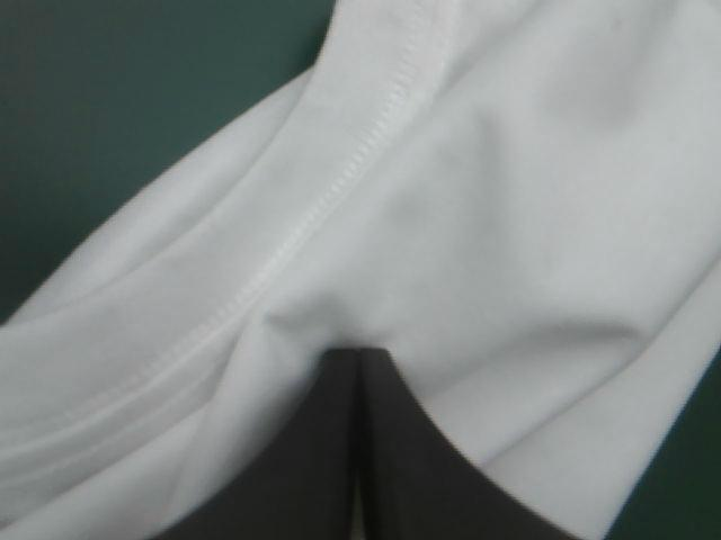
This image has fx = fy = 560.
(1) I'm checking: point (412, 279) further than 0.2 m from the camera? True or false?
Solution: False
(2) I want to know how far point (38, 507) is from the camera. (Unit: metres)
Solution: 0.103 m or so.
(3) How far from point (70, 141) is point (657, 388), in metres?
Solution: It's about 0.150 m.
